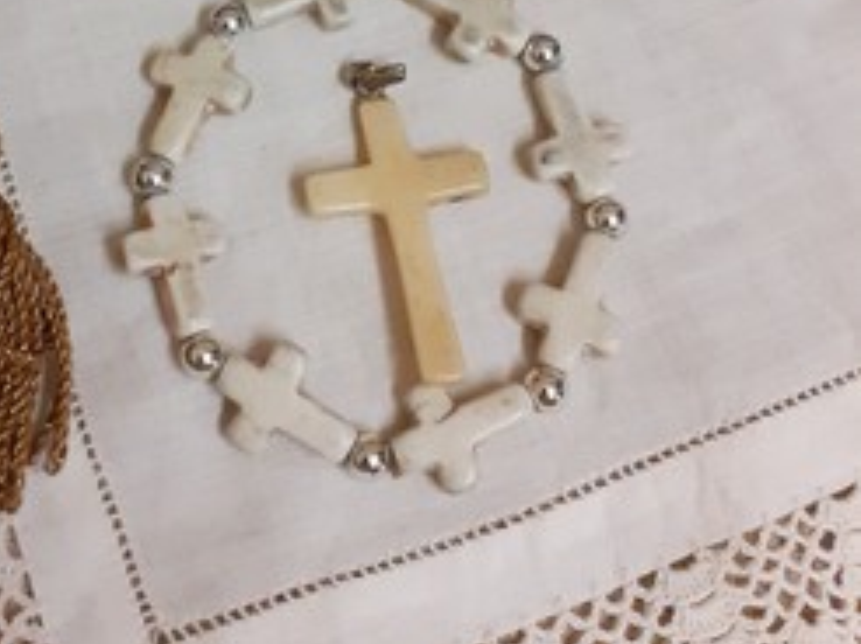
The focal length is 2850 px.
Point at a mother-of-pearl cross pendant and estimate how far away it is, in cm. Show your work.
Position in the image: (404, 215)
Edges: (362, 64), (449, 383)
Apparent span = sqrt((449 - 362)**2 + (383 - 64)**2) = 331 px
Real span ~ 4.2 cm
Distance from the camera = focal length * real span / apparent span = 2850 * 4.2 / 331 = 36.2 cm
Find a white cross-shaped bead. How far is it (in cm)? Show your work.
Position in the image: (572, 309)
Edges: (554, 365), (593, 232)
Apparent span = sqrt((593 - 554)**2 + (365 - 232)**2) = 139 px
Real span ~ 1.7 cm
Distance from the camera = focal length * real span / apparent span = 2850 * 1.7 / 139 = 34.9 cm
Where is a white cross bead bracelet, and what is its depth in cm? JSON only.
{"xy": [397, 215], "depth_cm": 35.8}
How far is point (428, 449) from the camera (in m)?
0.348
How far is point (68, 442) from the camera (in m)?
0.352
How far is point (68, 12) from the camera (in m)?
0.372
